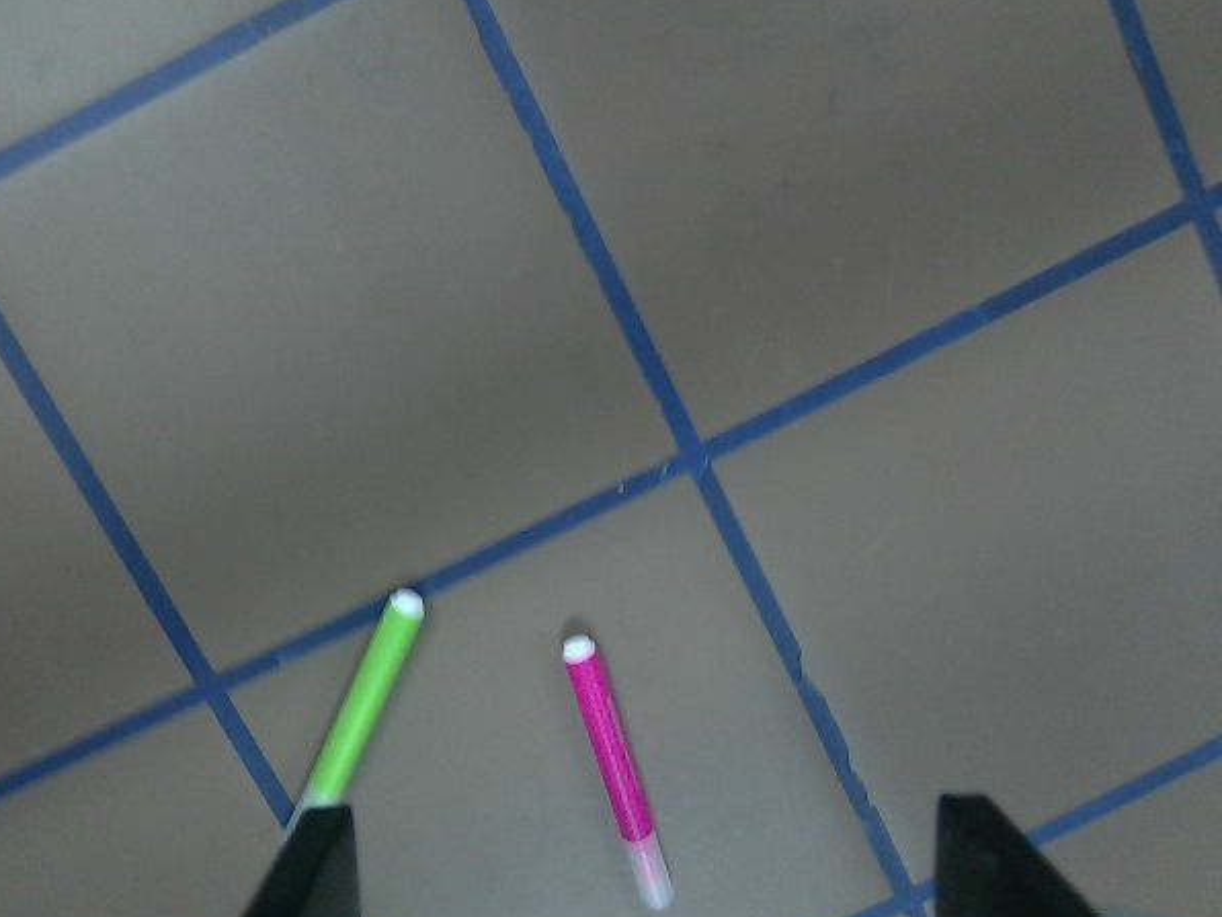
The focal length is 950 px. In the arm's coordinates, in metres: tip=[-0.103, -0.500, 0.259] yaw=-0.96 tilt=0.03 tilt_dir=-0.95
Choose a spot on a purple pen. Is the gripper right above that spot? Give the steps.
Purple pen: at (581, 655)
Spot straight below the gripper: (578, 546)
Offset right in the picture: about 0.001 m
Offset up in the picture: about -0.048 m
Picture right, in the arm's axes = (cos(yaw), sin(yaw)) = (cos(-0.96), sin(-0.96)) = (0.574, -0.819)
Picture up, in the arm's axes = (-sin(yaw), cos(yaw)) = (0.819, 0.574)
Move = offset right * picture right + offset up * picture up = 0.001 * (0.574, -0.819) + (-0.048) * (0.819, 0.574) = (-0.039, -0.028) m
New position = tip + move = (-0.103, -0.500) + (-0.039, -0.028) = (-0.142, -0.528) m
Length of the move = sqrt((-0.039)^2 + (-0.028)^2) = 0.048 m
Lined up (within 0.02 m)? 0.048 >= 0.02, so no
